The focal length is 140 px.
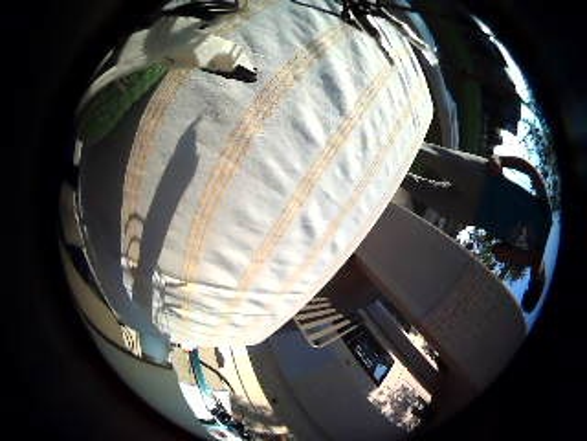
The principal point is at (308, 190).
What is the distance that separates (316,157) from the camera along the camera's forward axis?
0.110 meters

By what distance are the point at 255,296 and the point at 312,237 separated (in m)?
0.114

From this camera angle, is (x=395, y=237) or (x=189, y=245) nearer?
(x=189, y=245)

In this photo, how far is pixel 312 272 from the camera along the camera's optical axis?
187 millimetres

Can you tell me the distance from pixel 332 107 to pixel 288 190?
0.077 m

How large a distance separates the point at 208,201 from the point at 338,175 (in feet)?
0.371

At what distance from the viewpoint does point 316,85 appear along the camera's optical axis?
8.2 centimetres

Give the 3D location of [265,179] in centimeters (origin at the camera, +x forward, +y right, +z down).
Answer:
(9.9, -3.0, -1.7)

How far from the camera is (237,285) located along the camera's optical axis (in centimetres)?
13.3

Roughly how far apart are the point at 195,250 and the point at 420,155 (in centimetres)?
223.7

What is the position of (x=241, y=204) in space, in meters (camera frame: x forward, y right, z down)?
(0.099, -0.049, 0.002)

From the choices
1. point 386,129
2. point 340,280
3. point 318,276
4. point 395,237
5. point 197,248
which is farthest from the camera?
point 340,280

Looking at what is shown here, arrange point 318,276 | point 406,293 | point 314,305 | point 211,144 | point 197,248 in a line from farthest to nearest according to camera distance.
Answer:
point 406,293
point 314,305
point 318,276
point 197,248
point 211,144

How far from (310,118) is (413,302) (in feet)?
5.470

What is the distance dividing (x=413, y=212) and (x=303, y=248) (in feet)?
9.987

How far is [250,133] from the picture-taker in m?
0.081

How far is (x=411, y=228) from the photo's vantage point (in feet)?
4.026

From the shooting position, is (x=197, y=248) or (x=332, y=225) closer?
(x=197, y=248)

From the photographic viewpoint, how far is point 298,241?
0.144 metres

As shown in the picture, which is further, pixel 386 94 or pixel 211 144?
pixel 386 94

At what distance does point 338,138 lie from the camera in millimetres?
111

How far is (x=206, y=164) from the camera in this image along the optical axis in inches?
2.98

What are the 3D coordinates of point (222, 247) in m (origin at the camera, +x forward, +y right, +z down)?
(0.106, -0.072, 0.039)
